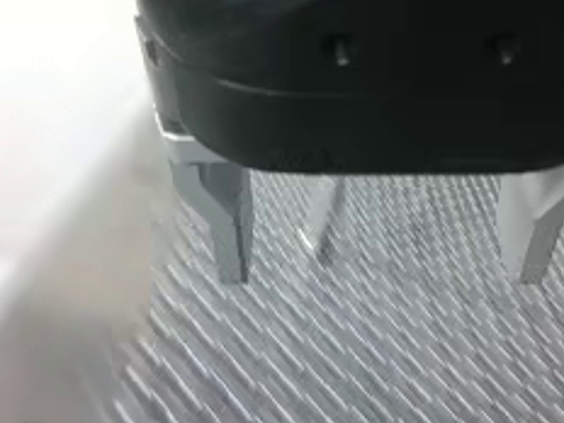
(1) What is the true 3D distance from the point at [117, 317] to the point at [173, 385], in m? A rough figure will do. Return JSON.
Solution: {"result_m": 0.05}
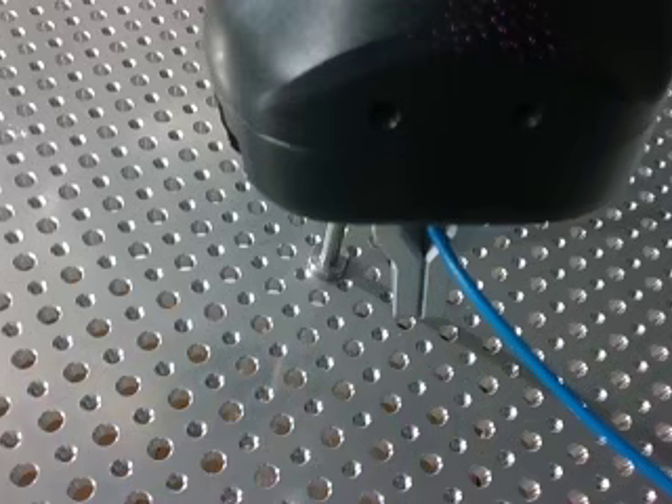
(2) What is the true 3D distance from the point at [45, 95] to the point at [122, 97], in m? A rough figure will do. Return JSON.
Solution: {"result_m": 0.04}
